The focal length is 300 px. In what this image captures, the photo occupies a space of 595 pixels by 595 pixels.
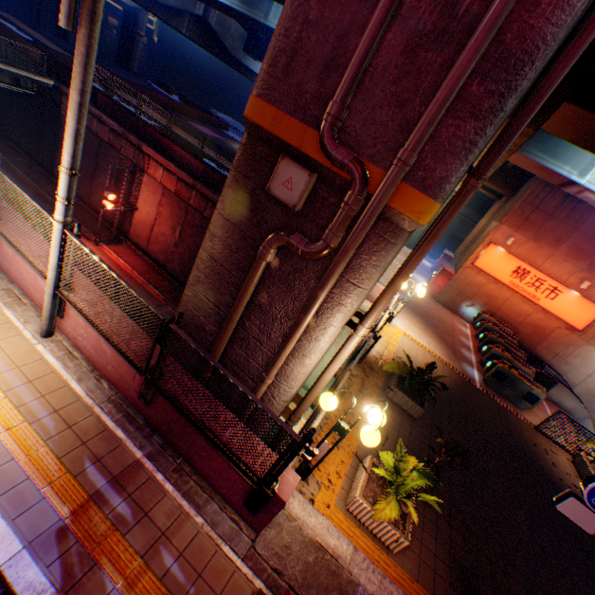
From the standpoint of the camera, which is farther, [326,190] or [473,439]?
[473,439]

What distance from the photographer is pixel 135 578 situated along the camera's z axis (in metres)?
3.61

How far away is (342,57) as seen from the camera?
3.83 metres

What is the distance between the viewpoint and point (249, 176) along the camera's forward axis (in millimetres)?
4866

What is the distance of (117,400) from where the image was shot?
513 cm

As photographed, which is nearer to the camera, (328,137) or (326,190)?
(328,137)

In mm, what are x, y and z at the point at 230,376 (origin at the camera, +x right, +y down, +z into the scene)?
(-826, 977, 3747)

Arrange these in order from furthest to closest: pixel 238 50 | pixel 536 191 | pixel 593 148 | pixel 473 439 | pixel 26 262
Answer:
pixel 238 50
pixel 536 191
pixel 473 439
pixel 593 148
pixel 26 262

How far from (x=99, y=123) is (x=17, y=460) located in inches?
836

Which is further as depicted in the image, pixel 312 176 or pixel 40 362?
pixel 40 362

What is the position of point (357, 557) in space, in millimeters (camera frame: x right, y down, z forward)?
(941, 4070, 4779)

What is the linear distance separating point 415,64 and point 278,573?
685cm

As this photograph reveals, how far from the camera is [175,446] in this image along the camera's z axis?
194 inches

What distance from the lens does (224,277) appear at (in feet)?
18.3

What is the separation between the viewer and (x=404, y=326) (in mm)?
13813

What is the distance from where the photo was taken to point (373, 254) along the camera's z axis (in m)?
4.34

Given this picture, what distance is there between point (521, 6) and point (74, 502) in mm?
7590

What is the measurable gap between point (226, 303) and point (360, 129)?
11.9ft

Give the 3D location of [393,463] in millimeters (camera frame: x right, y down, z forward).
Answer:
(1706, 2949, 5409)

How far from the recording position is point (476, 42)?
120 inches

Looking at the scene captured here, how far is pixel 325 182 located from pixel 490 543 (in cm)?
788

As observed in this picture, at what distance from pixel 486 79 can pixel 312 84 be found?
2.07 metres

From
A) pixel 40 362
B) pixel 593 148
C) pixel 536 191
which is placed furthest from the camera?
pixel 536 191
